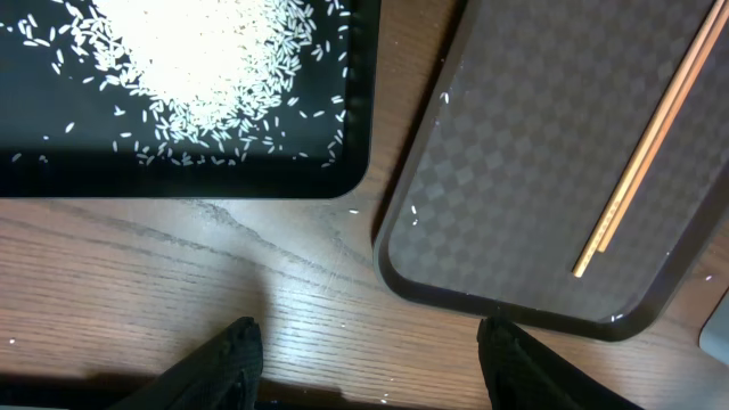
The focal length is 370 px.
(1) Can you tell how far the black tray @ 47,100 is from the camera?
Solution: About 205 millimetres.
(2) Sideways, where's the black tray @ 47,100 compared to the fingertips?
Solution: 179 millimetres to the left.
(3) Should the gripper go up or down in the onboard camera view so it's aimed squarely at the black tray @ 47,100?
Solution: Go up to aim at the black tray @ 47,100.
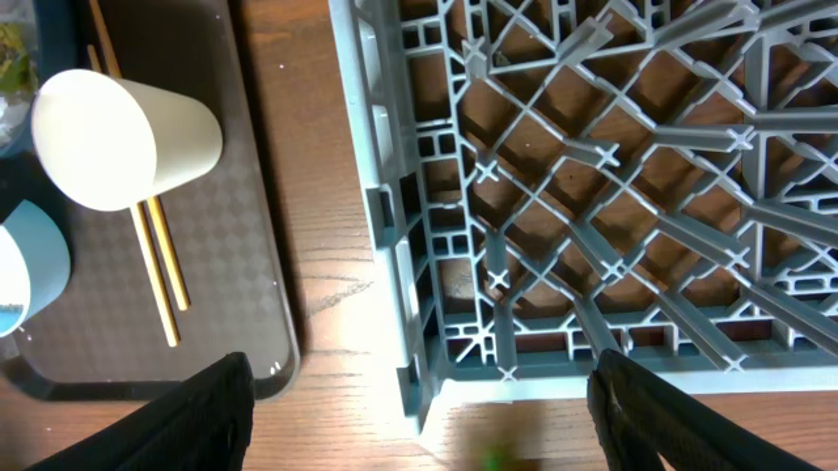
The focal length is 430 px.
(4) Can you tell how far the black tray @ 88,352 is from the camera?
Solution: About 381 millimetres.
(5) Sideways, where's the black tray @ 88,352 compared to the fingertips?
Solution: 298 millimetres to the left.
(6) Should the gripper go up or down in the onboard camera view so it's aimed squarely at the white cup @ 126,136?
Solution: Go up to aim at the white cup @ 126,136.
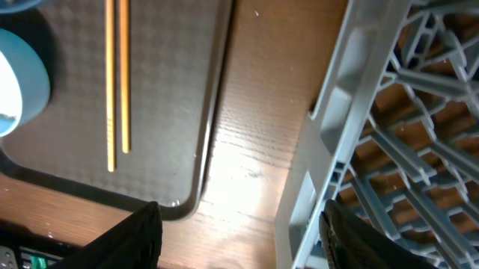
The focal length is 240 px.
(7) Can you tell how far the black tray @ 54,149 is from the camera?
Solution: About 310 millimetres.
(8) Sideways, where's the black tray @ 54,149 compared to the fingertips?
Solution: 237 millimetres to the left.
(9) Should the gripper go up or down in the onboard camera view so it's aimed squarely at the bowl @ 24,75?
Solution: Go up to aim at the bowl @ 24,75.
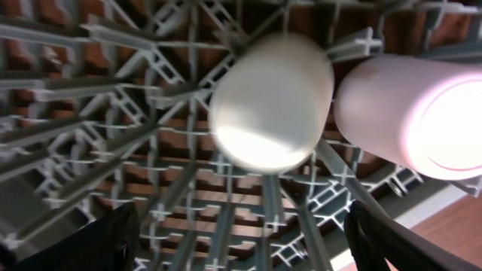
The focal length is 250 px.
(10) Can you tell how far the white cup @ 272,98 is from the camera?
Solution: About 114 millimetres.
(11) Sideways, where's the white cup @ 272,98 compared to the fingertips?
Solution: 16 millimetres to the right.
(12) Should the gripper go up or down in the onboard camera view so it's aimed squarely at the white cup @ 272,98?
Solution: Go up to aim at the white cup @ 272,98.
